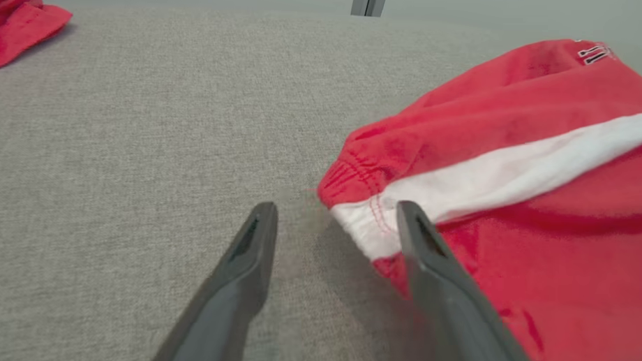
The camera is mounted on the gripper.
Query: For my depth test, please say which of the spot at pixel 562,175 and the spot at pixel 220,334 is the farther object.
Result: spot at pixel 562,175
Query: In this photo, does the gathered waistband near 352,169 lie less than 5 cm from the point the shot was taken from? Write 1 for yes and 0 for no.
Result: 0
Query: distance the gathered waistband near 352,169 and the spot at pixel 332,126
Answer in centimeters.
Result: 9.0
